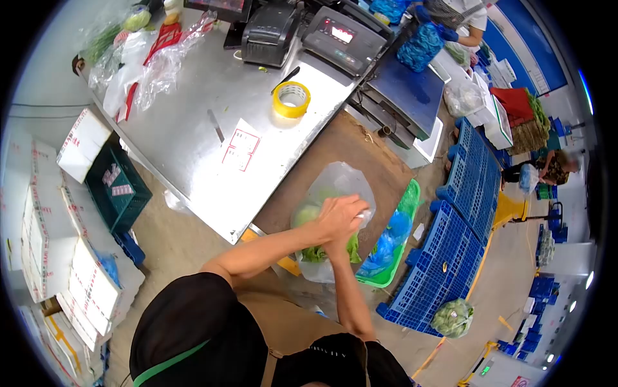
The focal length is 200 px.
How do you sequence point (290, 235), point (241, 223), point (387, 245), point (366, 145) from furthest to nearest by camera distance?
point (387, 245) → point (366, 145) → point (241, 223) → point (290, 235)

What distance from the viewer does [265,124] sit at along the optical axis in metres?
0.525

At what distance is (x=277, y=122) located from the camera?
0.530 metres

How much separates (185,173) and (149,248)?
3.683 ft

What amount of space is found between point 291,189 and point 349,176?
0.238m

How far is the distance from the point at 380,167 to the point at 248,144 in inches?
22.06

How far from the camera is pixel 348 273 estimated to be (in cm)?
41.5

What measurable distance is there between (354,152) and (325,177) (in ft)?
1.041

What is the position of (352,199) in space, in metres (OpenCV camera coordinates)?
(0.105, 0.008, 0.394)

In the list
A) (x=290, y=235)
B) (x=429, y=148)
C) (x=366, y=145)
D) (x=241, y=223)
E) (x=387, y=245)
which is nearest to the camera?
(x=290, y=235)

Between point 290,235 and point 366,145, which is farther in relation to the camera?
point 366,145

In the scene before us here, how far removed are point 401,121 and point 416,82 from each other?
31.4cm

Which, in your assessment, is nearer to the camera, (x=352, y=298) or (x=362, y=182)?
(x=352, y=298)

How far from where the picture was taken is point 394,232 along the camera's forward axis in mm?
1115

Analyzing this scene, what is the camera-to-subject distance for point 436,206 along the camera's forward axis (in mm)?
1425

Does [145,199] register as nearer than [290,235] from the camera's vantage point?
No

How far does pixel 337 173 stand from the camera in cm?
52.5

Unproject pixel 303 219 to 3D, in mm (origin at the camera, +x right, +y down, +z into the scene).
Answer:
(6, 63, 521)

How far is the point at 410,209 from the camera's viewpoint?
3.514 feet

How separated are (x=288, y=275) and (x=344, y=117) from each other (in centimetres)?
106.9

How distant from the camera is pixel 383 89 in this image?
2.845 feet

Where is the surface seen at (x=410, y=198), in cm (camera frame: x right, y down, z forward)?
(65.2, 1.8, 105.3)

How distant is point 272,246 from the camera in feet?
1.156
